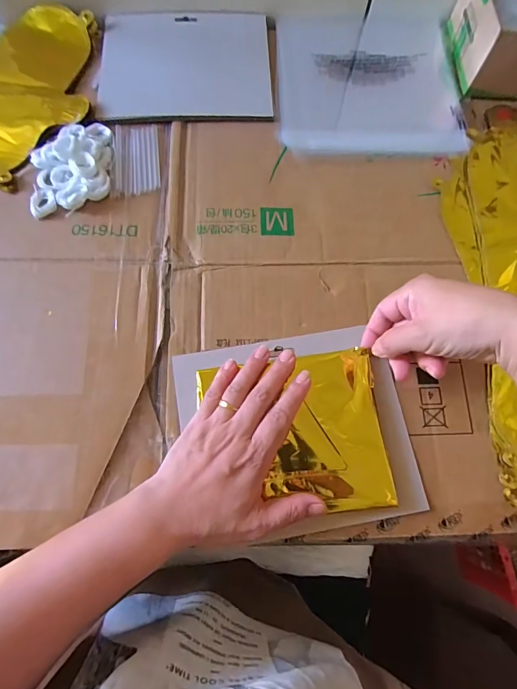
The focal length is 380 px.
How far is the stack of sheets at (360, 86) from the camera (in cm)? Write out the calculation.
Edges: (277, 86), (456, 86)
True span ≈ 21.2 cm
Span in the image = 456 - 277 = 179 px
Depth = focal length · true span / span in the image = 380 · 21.2 / 179 = 45.0 cm
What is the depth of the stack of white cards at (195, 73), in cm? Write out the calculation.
Edges: (99, 66), (270, 66)
True span ≈ 19.7 cm
Span in the image = 270 - 99 = 171 px
Depth = focal length · true span / span in the image = 380 · 19.7 / 171 = 43.8 cm
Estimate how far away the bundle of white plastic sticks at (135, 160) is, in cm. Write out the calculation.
Edges: (135, 125), (135, 195)
True span ≈ 7.4 cm
Span in the image = 195 - 125 = 70 px
Depth = focal length · true span / span in the image = 380 · 7.4 / 70 = 40.2 cm
